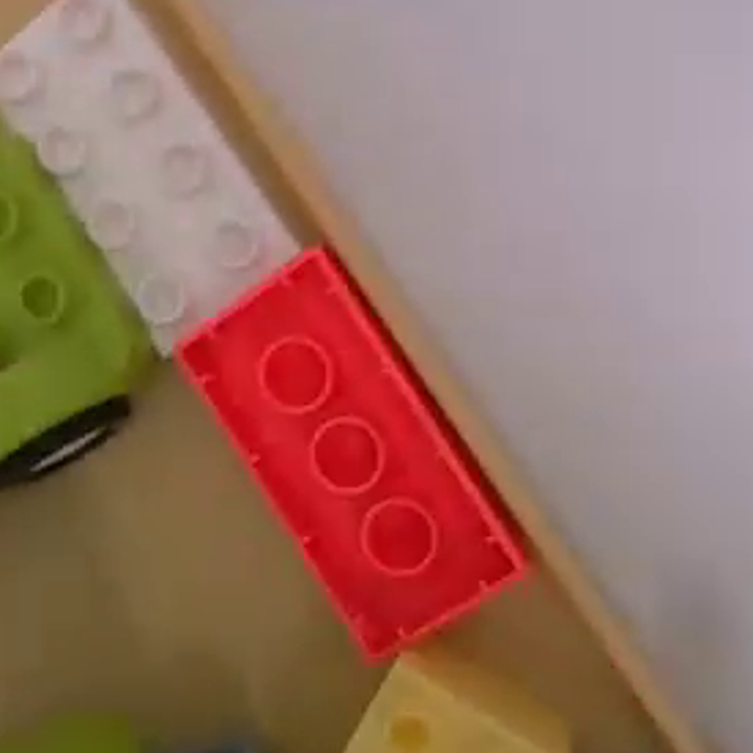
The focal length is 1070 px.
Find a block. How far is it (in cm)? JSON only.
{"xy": [83, 83], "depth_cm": 19.1}
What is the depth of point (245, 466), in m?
0.199
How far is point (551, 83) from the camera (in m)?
0.187
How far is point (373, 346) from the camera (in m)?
0.179
